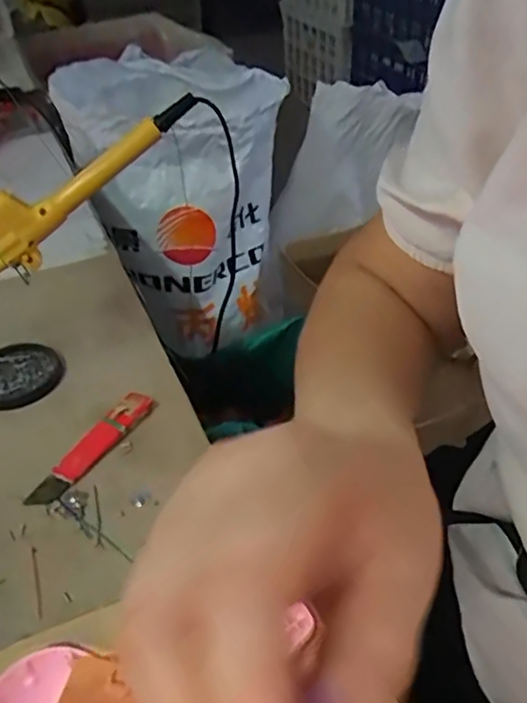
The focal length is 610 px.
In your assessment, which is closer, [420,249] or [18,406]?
[420,249]

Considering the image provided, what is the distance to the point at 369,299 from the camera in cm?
34.4

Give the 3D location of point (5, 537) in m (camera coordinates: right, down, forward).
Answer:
(-0.154, 0.111, 0.368)

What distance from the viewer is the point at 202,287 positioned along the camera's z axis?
90.0 centimetres

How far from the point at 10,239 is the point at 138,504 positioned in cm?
19.2

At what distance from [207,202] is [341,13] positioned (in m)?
2.118

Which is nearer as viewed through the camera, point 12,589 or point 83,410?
point 12,589

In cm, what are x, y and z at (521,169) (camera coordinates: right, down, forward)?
(9.9, -7.0, 23.5)

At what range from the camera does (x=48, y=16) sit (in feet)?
5.502

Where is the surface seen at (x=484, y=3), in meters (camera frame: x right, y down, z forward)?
(0.084, -0.132, 0.231)

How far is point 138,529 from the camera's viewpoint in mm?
365

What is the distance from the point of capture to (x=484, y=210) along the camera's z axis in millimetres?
250

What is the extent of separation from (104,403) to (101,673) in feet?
0.823

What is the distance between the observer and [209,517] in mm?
129

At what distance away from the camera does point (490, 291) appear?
9.57 inches

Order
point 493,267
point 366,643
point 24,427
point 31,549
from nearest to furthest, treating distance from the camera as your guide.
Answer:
point 366,643 → point 493,267 → point 31,549 → point 24,427

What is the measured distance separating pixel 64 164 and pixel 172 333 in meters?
0.296

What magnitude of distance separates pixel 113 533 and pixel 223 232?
0.582 m

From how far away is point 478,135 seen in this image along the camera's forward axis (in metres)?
0.252

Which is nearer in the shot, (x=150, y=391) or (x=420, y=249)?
(x=420, y=249)

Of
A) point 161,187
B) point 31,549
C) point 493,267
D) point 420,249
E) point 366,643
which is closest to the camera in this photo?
point 366,643

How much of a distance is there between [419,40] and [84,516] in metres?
2.273

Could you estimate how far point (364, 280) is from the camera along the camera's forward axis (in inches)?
13.89
